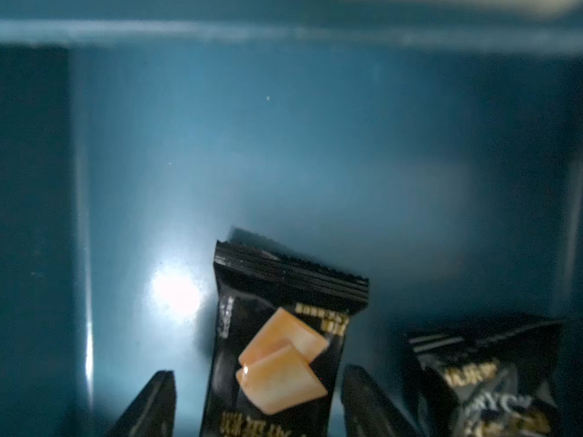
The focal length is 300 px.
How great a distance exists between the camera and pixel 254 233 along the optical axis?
0.352 ft

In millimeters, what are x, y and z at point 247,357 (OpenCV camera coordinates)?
(-15, 43, 99)

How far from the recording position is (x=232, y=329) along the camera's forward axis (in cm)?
9.9

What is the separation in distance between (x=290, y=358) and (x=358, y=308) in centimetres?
2.7

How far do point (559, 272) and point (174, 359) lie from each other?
140 mm

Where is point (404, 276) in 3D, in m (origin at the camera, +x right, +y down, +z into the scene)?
(0.039, 0.019, 0.111)

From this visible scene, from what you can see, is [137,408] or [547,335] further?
[547,335]

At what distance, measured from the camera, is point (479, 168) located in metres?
0.110

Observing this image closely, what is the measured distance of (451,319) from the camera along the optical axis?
0.113 metres

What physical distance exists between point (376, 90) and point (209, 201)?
0.225ft

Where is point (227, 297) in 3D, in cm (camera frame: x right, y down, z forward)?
(-2.2, 2.5, 9.8)

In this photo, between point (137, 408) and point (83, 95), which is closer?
point (137, 408)

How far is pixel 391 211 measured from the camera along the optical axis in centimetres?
11.0

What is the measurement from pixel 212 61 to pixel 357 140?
2.23 inches

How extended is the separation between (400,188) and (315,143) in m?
0.033

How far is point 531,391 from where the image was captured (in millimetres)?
99

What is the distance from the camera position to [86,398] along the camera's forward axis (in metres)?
0.109

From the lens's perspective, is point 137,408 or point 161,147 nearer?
point 137,408

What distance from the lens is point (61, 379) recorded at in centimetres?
10.1

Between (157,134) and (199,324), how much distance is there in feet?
0.222

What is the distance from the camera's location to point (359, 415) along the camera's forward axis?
8.3 cm
